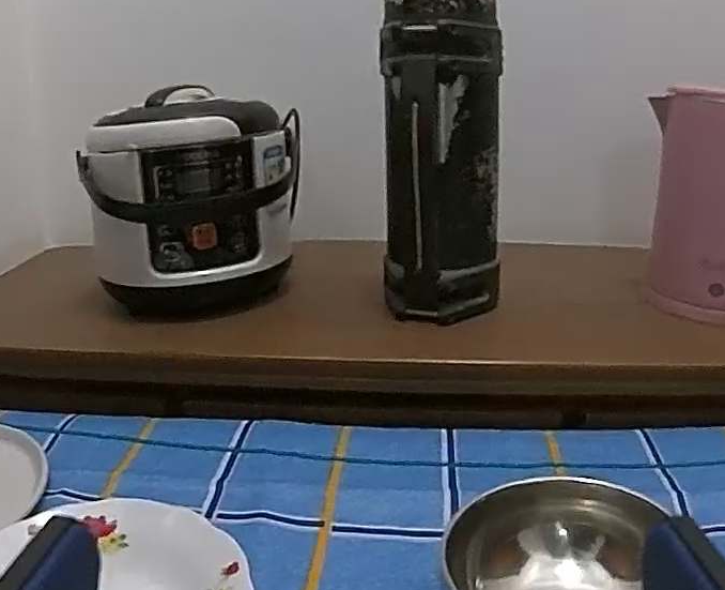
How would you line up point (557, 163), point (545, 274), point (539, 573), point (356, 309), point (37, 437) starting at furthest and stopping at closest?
1. point (557, 163)
2. point (545, 274)
3. point (356, 309)
4. point (37, 437)
5. point (539, 573)

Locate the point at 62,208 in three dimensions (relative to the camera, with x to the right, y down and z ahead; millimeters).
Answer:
(-472, -141, 949)

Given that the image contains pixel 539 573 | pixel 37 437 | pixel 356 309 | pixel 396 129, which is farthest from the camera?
pixel 356 309

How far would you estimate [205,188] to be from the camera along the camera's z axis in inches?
23.33

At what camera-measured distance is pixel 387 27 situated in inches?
21.78

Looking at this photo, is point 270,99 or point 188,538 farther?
point 270,99

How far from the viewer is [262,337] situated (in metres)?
0.587

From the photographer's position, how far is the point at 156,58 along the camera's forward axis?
869 millimetres

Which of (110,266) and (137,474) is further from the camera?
(110,266)

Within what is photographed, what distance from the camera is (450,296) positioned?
60.1 cm

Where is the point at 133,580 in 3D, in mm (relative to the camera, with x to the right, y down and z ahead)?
(-134, 164, 337)

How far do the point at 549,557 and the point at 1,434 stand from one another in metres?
0.444

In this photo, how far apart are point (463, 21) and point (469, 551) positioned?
1.421 feet

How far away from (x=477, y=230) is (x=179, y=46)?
540 millimetres

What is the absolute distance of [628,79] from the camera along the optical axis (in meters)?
0.814

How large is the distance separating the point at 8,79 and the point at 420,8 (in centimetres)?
63.0

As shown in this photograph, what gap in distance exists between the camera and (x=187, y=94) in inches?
25.02

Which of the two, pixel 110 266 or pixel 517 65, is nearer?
pixel 110 266

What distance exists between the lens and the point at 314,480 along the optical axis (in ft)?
1.449

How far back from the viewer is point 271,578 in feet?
1.151

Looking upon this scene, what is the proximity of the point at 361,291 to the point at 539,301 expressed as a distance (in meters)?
0.190

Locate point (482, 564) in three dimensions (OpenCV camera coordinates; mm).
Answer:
(62, 138, 311)

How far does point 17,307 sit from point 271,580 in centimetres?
50.3
